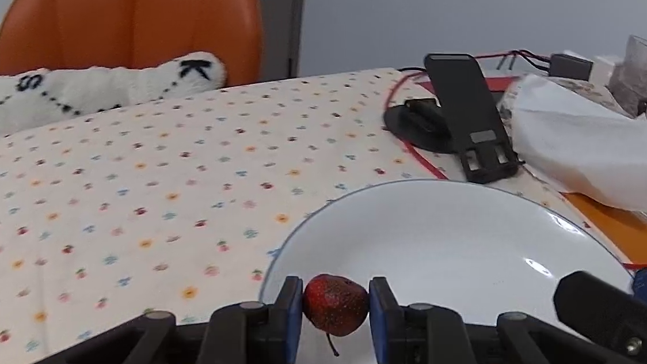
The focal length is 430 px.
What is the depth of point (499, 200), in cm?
25.1
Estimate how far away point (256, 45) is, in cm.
57.8
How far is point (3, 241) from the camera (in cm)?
21.9
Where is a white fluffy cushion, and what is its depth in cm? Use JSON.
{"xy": [2, 106], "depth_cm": 49.0}
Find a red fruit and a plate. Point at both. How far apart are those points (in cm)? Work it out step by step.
Red fruit: pixel (334, 300), depth ≈ 13.5 cm
Plate: pixel (481, 251), depth ≈ 24.6 cm
Offset across the image ≈ 8.6 cm
Depth offset = 24.6 - 13.5 = 11.1 cm
Total distance = √(offset across the image² + depth offset²) = √(8.6² + 11.1²) = 14.0 cm
